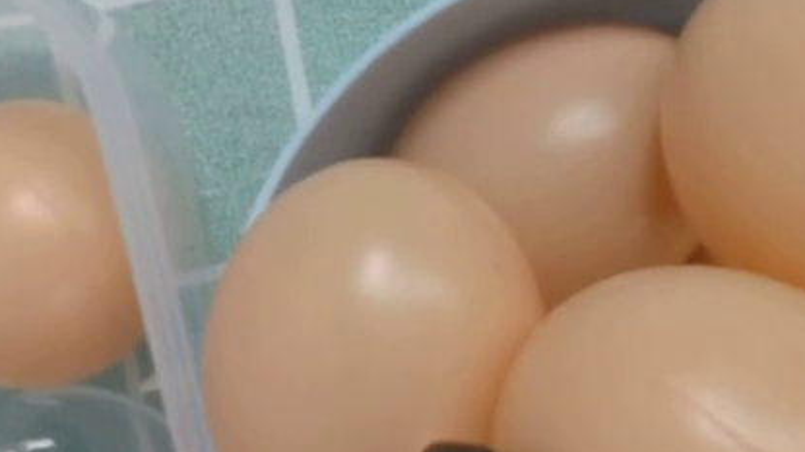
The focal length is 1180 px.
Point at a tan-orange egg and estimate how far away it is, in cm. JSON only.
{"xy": [547, 127], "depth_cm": 16.3}
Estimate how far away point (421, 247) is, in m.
0.141
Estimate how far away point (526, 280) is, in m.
0.148
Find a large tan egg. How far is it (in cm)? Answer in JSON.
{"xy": [379, 303], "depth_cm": 13.9}
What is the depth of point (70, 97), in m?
0.216
